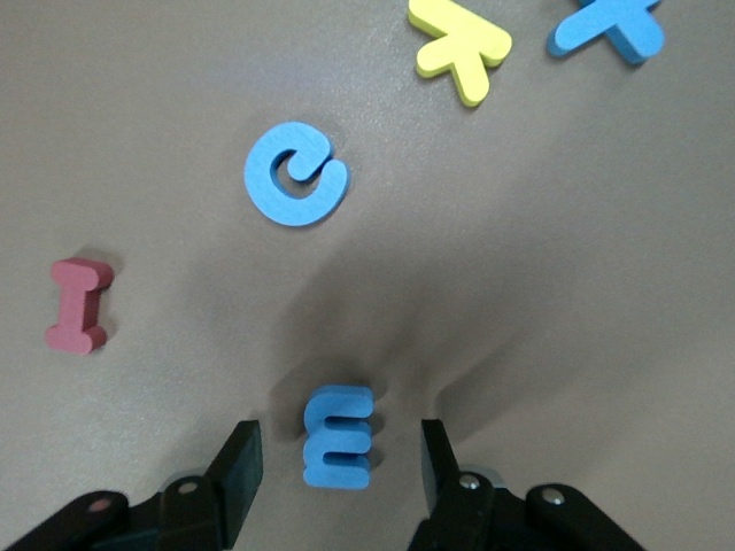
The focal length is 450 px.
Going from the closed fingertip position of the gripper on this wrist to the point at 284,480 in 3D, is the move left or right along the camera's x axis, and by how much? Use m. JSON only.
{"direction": "left", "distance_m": 0.021}

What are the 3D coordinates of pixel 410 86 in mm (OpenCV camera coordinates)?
(13, -60, 139)

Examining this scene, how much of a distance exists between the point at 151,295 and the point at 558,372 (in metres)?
0.144

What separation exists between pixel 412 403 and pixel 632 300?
82 millimetres

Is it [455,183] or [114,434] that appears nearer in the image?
[455,183]

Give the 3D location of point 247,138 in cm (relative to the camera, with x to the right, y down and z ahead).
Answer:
(-4.0, -4.5, 14.3)

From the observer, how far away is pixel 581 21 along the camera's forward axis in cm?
12.6

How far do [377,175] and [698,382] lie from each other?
0.131m

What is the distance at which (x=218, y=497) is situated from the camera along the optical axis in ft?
0.382

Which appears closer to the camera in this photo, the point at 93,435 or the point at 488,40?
the point at 488,40

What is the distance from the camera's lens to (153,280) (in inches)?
6.01

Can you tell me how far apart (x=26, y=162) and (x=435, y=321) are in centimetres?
14.7

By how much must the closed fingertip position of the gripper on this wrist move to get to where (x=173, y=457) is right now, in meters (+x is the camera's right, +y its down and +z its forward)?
(-0.062, 0.007, 0.000)

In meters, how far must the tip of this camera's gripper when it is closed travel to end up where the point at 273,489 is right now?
0.032

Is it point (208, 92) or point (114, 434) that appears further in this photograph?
point (114, 434)

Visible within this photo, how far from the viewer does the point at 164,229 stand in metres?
0.149

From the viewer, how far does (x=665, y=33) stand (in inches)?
5.22

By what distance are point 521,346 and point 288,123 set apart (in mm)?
105

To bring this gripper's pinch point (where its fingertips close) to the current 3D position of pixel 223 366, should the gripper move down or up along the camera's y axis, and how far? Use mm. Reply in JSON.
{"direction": "up", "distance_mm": 28}

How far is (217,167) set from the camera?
0.145m

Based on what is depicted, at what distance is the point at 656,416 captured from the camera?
0.154m

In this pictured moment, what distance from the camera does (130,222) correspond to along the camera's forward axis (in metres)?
0.149

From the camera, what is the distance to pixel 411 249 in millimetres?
147

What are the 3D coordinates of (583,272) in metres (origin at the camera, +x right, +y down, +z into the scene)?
(0.071, -0.002, 0.146)

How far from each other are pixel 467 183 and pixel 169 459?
146 millimetres
